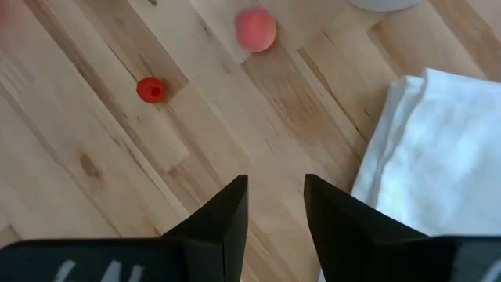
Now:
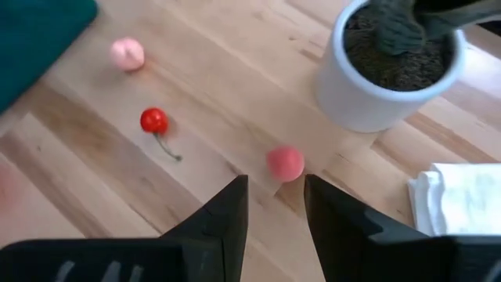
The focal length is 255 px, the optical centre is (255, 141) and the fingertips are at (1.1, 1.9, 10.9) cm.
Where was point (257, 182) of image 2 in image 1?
[225, 45]
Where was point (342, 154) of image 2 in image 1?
[329, 34]
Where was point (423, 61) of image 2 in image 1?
out of view
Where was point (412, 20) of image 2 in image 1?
out of view
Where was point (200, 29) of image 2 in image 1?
out of view
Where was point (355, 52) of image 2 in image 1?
out of view
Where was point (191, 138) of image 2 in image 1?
out of view
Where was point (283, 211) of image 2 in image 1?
[247, 81]
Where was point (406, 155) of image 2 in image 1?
[406, 50]
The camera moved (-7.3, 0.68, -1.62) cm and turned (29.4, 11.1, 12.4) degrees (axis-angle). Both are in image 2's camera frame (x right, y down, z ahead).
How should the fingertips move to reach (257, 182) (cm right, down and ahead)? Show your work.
Same point in image 1: (225, 45)
Lens distortion: small
Corrected for the turn = (225, 45) rotated by (-29.4, -11.1, -12.4) degrees = (169, 193)
Shift in x = 169 - 257 = -88 px
Pixels from centre = 169 - 255 = -86 px
Depth = (focal length × move right - pixels from centre × move ahead) / shift = (255 × (-7.3) - (-86) × (-1.62)) / (-88) = (-1861.5 - 139.32) / (-88) = -2000.82 / (-88) = 22.7 cm
Right of the camera = (x - centre x) × depth / focal length = (257 - 255) × 22.7 / 255 = 0.2 cm
Down from the camera = (y - centre y) × depth / focal length = (182 - 141) × 22.7 / 255 = 3.6 cm
Offset = (right, down, depth) - fingertips = (0.2, 3.6, 22.7) - (1.1, 1.9, 10.9) = (-0.9, 1.7, 11.8) cm
If I closed now, would that point be between the fingertips? no
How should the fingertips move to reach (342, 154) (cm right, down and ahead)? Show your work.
Same point in image 1: (329, 34)
Lens distortion: small
Corrected for the turn = (329, 34) rotated by (-29.4, -11.1, -12.4) degrees = (265, 164)
Shift in x = 265 - 342 = -77 px
Pixels from centre = 265 - 255 = 10 px
Depth = (focal length × move right - pixels from centre × move ahead) / shift = (255 × (-7.3) - 10 × (-1.62)) / (-77) = (-1861.5 - (-16.2)) / (-77) = -1845.3 / (-77) = 24.0 cm
Right of the camera = (x - centre x) × depth / focal length = (342 - 255) × 24.0 / 255 = 8.2 cm
Down from the camera = (y - centre y) × depth / focal length = (154 - 141) × 24.0 / 255 = 1.2 cm
Offset = (right, down, depth) - fingertips = (8.2, 1.2, 24.0) - (1.1, 1.9, 10.9) = (7.1, -0.7, 13.1) cm
If I closed now, would that point be between the fingertips? no
